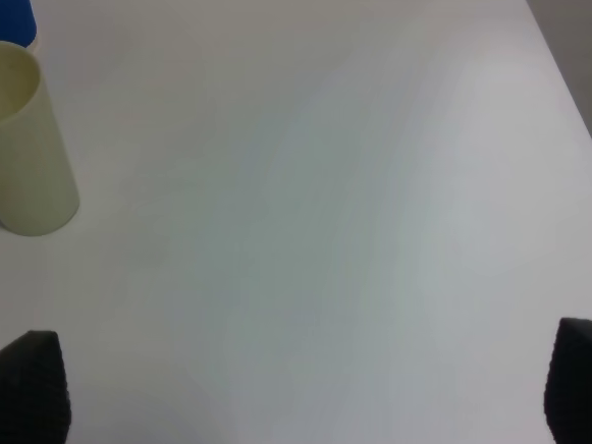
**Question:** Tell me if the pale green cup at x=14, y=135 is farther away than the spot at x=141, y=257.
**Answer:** nope

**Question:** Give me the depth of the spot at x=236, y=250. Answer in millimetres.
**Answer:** The camera is 395 mm from the spot at x=236, y=250.

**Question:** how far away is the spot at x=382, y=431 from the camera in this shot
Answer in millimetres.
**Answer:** Roughly 325 mm.

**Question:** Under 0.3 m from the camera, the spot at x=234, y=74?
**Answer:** nope

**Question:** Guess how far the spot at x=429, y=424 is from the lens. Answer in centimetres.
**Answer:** It's 33 cm away.

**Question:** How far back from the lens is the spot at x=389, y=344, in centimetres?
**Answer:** Close to 36 cm.

